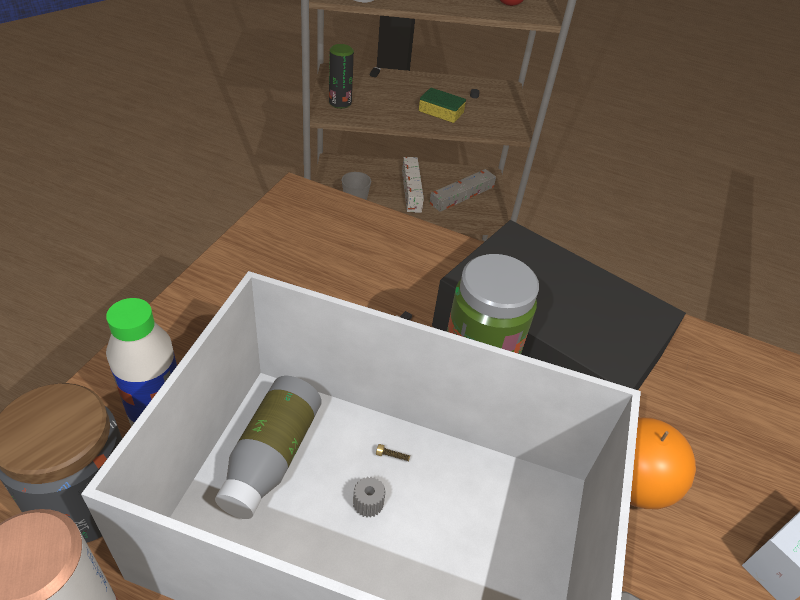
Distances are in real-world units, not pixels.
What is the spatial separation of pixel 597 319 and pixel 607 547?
23.3 centimetres

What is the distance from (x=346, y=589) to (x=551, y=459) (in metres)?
0.242

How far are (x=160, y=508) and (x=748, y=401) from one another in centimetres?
51.8

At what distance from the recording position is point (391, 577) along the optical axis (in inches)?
18.78

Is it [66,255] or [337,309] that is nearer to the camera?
[337,309]

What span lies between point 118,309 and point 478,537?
12.25 inches

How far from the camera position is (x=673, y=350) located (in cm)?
66.0

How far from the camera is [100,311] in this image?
1.775m

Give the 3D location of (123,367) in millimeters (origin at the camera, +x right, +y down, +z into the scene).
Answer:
(-198, 48, 481)

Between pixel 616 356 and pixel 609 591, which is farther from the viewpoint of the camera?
pixel 616 356

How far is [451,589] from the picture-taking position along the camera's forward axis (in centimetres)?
47.5

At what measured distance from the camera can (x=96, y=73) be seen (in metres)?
2.626

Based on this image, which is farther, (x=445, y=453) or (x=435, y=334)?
(x=445, y=453)

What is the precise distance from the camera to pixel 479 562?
0.490m

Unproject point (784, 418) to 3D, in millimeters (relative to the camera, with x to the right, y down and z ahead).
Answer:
(351, 108, 613)

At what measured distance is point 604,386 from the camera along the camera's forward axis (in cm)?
46.6

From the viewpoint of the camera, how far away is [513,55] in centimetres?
306.3
